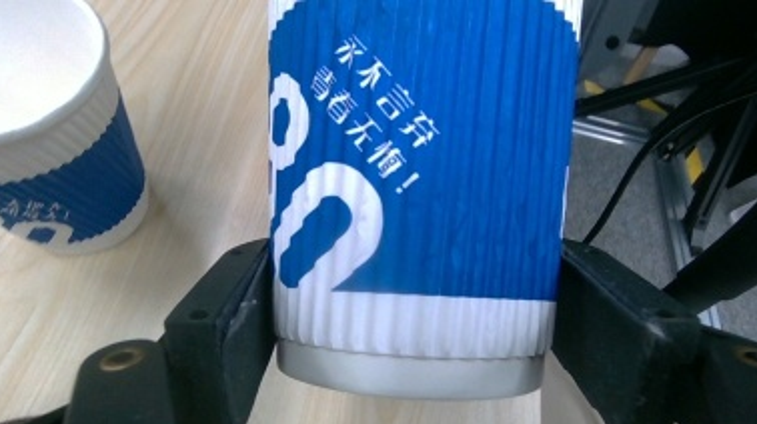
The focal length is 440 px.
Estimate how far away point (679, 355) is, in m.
0.061
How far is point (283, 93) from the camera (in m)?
0.075
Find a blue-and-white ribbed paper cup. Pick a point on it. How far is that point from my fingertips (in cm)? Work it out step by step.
Where the fingertips would meet: pixel (406, 269), depth ≈ 11.4 cm
Blue-and-white ribbed paper cup: pixel (423, 87), depth ≈ 6.7 cm
Ahead = object depth − fingertip depth = 6.7 − 11.4 = -4.7 cm
Right of the fingertips ≈ -0.1 cm
Down from the fingertips ≈ -3.1 cm
Distance = √(ahead² + right² + down²) = √((-4.7)² + (-0.1)² + (-3.1)²) = 5.6 cm
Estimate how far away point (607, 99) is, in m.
1.158
